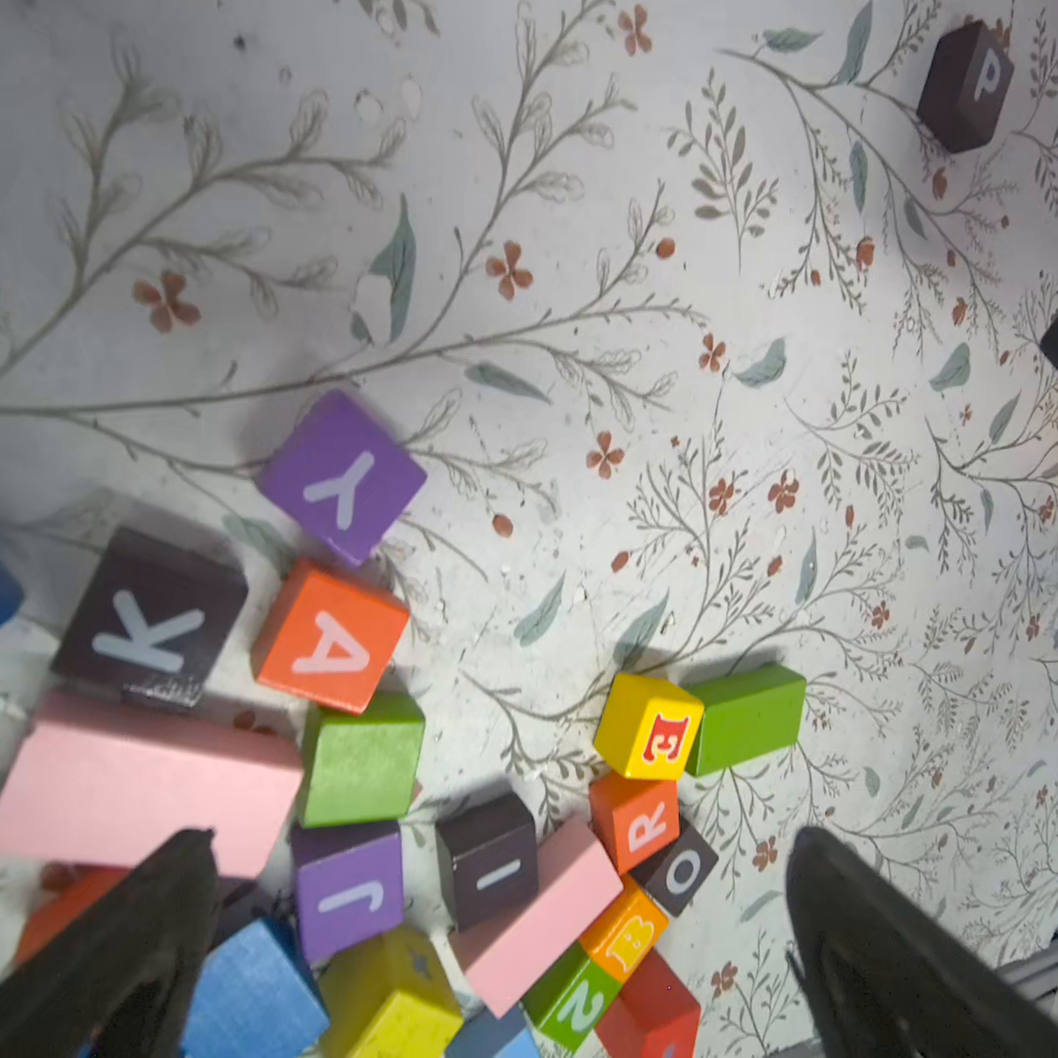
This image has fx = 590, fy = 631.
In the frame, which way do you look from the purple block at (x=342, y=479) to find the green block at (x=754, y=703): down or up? down
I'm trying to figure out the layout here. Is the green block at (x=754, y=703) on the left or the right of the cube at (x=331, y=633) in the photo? right
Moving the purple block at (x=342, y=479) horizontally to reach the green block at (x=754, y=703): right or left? right
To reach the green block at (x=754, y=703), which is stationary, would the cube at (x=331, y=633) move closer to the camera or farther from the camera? farther
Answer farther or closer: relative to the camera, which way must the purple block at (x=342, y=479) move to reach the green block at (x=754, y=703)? farther
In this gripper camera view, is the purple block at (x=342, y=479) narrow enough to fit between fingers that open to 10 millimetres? no
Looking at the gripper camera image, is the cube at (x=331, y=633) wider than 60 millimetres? no
